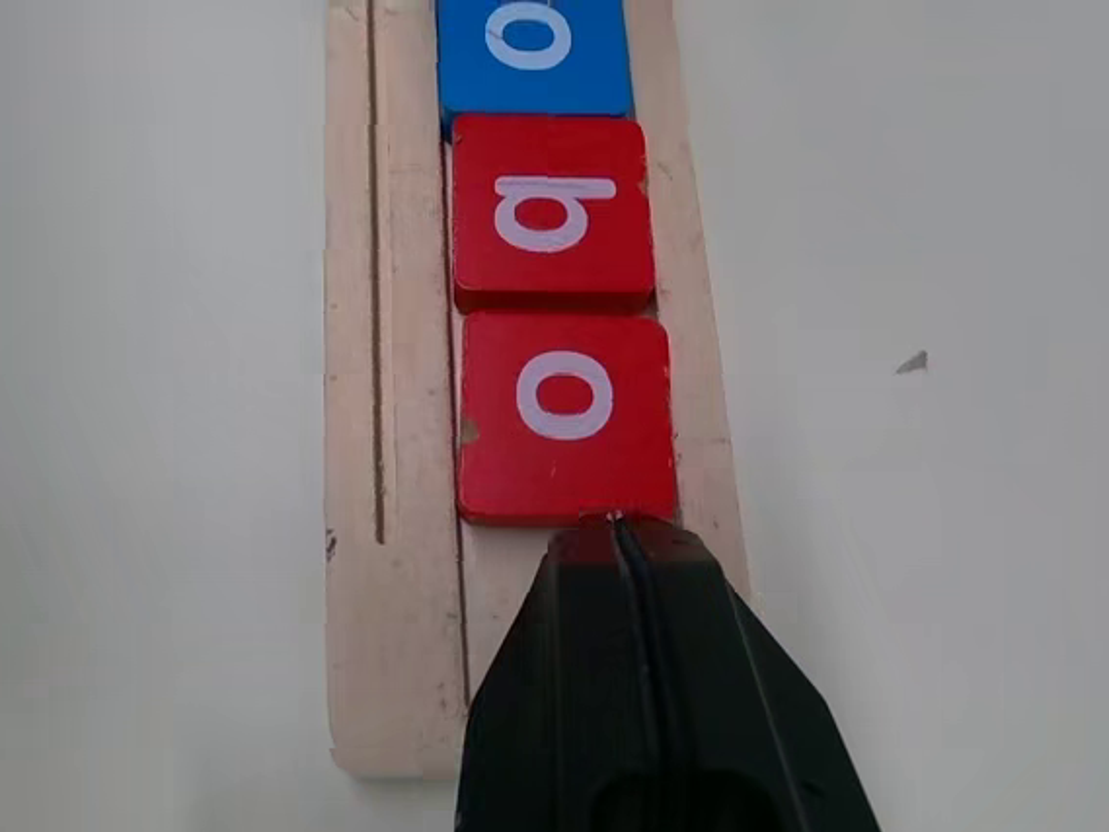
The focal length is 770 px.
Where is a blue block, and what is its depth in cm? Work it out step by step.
Position in the image: (536, 57)
Opposite edges: (439, 66), (625, 50)
Size in pixels = sqrt((625 - 439)^2 + (66 - 50)^2) = 187 px
Real size: about 2.9 cm
Depth = focal length * real size / size in pixels = 770 * 2.9 / 187 = 11.9 cm
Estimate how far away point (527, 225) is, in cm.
11.0
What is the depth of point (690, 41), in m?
0.132
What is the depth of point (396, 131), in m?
0.116
